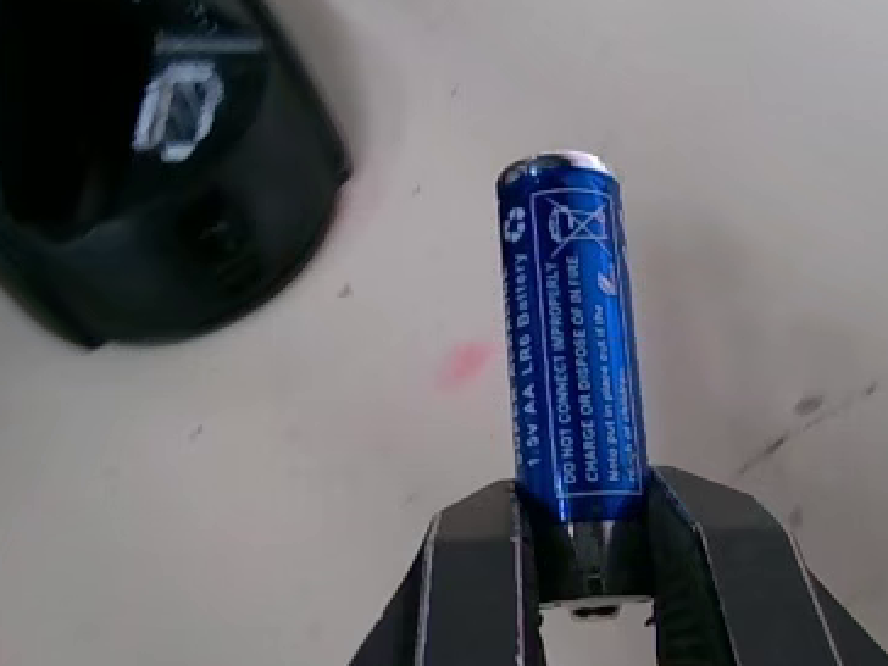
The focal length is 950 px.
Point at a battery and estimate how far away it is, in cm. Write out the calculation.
Position in the image: (579, 435)
Endpoints: (557, 152), (592, 607)
Span in pixels = sqrt((592 - 557)**2 + (607 - 152)**2) = 456 px
True span ~ 4.9 cm
Depth = focal length * true span / span in pixels = 950 * 4.9 / 456 = 10.2 cm
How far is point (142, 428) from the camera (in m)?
0.14
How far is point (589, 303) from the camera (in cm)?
9.9
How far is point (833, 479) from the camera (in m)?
0.13
